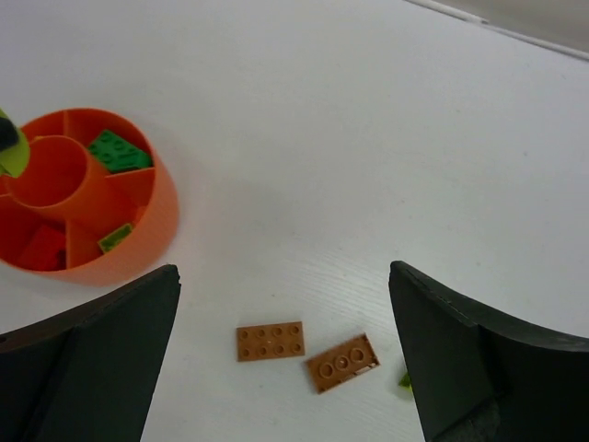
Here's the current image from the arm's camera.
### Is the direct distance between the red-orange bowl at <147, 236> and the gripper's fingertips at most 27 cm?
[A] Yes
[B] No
[A]

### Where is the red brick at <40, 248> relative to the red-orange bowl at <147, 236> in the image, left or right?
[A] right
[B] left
[B]

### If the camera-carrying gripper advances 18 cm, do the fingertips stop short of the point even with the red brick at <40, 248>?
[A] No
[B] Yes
[A]

